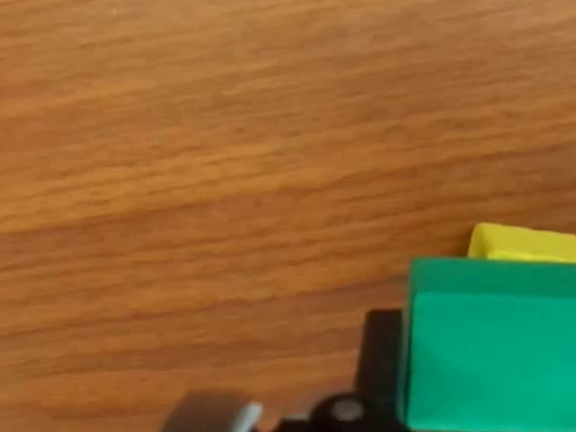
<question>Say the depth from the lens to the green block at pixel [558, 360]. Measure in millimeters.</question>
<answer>144 millimeters.</answer>
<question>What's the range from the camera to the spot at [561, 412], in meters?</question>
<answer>That's 0.144 meters.</answer>
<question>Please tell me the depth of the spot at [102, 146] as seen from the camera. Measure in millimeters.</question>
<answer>About 220 millimeters from the camera.</answer>
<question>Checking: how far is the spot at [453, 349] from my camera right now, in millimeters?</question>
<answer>It's roughly 146 millimeters from the lens.</answer>
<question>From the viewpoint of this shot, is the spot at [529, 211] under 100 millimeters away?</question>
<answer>no</answer>
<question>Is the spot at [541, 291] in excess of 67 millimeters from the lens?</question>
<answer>yes</answer>
